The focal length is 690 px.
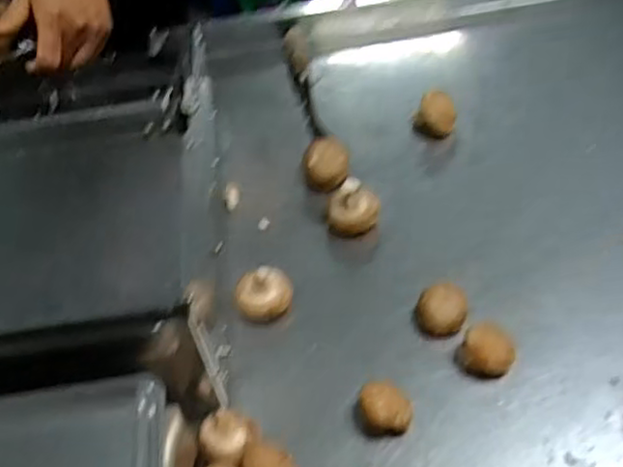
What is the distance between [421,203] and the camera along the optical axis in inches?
28.69

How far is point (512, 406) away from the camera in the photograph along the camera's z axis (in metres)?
0.562

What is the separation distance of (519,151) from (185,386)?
0.458m

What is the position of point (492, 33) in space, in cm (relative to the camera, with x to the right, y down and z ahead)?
(24.2, -26.8, 91.5)

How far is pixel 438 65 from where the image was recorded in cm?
88.4

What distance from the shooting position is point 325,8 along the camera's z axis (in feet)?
3.190

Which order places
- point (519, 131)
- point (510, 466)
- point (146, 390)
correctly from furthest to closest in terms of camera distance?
point (519, 131) > point (510, 466) > point (146, 390)

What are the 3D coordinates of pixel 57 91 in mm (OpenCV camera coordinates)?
(-232, -130, 624)

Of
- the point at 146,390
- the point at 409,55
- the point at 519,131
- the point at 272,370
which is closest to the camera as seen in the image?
the point at 146,390

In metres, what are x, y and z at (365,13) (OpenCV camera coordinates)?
(0.077, -0.315, 0.975)

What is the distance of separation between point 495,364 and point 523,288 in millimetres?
101

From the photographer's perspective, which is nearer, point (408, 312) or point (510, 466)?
point (510, 466)

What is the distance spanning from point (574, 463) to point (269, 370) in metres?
0.257

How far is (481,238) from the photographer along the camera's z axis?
0.684 m

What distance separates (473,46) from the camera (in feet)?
2.942

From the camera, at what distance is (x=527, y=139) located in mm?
791

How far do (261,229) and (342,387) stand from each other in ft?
0.676

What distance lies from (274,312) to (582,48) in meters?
0.558

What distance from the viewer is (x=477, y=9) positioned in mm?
1000

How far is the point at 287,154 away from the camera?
2.626ft

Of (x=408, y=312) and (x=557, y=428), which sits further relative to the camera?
(x=408, y=312)

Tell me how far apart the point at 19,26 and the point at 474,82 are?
528 mm

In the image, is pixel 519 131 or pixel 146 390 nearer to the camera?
pixel 146 390
